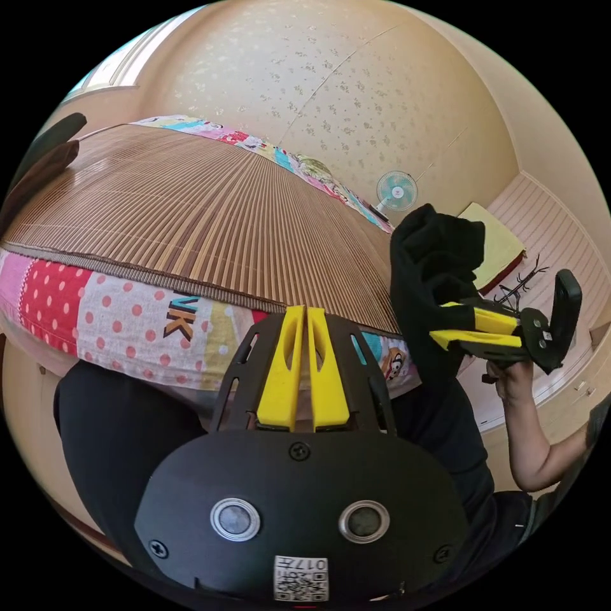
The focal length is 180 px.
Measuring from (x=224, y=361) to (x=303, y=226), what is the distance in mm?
410

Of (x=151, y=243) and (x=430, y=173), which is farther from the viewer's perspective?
(x=430, y=173)

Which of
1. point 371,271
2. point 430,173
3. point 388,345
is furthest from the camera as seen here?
point 430,173

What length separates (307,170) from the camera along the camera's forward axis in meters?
1.191

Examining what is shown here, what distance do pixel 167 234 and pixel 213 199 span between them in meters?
0.172

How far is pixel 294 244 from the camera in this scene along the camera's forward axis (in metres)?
0.377

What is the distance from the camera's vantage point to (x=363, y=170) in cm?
156.5

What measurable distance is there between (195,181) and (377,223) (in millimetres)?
1353

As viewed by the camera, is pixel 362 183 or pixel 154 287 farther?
pixel 362 183

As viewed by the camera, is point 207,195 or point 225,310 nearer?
point 225,310

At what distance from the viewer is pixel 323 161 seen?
1490mm

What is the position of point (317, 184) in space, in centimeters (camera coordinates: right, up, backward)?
(7.0, 87.1, -105.1)

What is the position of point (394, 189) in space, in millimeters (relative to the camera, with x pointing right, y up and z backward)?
(898, 1259, -1484)

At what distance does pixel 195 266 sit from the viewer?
8.01 inches

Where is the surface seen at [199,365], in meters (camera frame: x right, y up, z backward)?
(-0.122, -0.061, -0.176)

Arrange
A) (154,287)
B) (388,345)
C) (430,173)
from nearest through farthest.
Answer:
(154,287) → (388,345) → (430,173)

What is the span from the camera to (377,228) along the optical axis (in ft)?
3.753

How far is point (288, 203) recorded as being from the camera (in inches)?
20.49

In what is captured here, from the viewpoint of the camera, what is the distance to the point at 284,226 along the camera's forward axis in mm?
404

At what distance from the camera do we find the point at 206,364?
18.0cm

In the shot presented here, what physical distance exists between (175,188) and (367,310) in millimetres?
510

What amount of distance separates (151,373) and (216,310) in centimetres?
10.7

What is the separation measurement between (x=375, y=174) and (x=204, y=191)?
81.52 inches
